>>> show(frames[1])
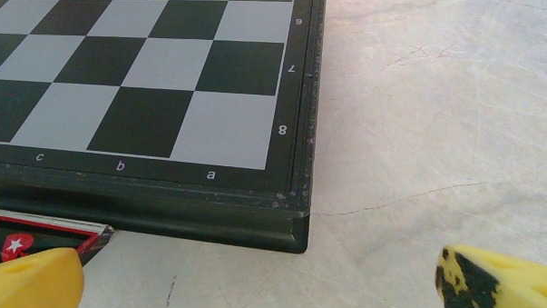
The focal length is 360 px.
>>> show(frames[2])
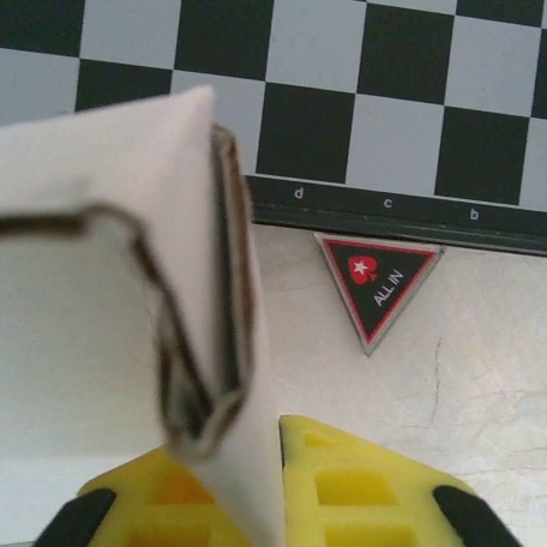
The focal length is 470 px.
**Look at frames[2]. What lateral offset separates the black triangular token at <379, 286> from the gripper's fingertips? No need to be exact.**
That's 6 cm to the right.

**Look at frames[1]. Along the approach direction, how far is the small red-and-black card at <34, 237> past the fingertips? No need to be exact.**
Looks like 6 cm.

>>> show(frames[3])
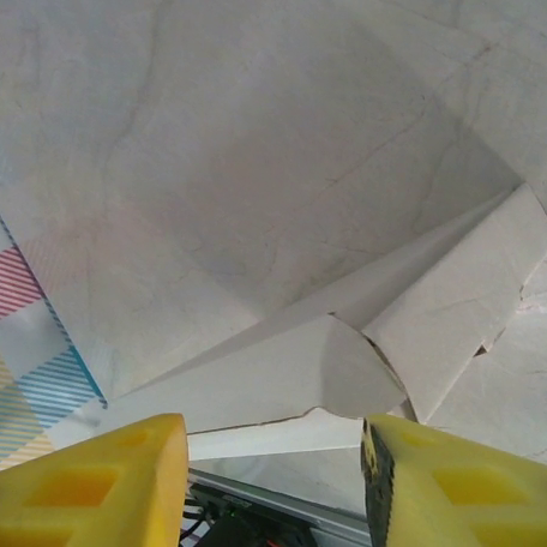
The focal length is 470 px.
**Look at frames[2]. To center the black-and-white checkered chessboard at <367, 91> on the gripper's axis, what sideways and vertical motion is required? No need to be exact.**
Slide 4 cm to the right and 5 cm up.

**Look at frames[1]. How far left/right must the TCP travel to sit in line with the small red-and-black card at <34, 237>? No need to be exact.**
That's 11 cm to the left.

